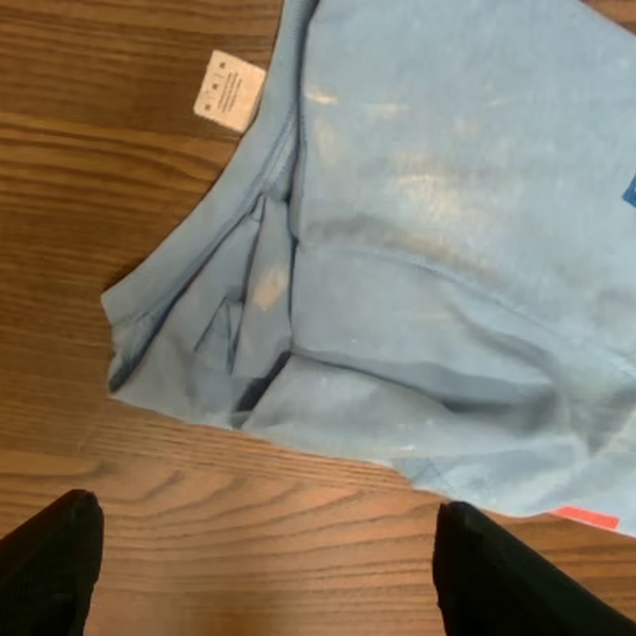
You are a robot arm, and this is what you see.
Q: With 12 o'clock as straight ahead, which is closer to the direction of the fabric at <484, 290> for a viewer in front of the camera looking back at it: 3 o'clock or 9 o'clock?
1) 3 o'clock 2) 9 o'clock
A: 2
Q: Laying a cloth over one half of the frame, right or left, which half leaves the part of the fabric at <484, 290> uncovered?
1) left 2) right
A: 1
